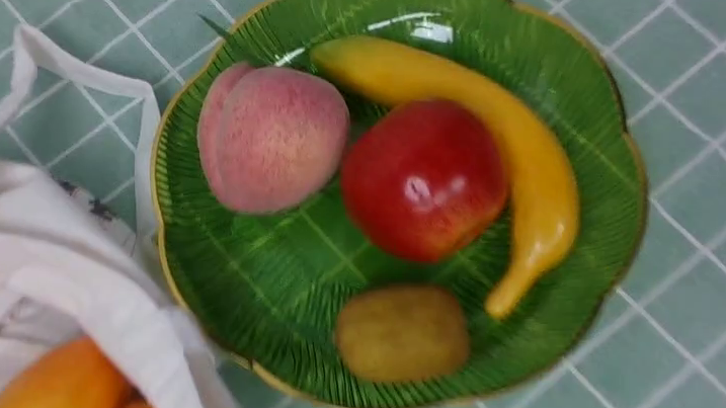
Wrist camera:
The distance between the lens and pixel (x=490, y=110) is 48 centimetres.
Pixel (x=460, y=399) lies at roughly 43 centimetres from the camera.
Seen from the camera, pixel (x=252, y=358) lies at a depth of 44 centimetres.
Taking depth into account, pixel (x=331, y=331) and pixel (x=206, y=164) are 11 centimetres apart.
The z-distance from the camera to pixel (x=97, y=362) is 41 centimetres.
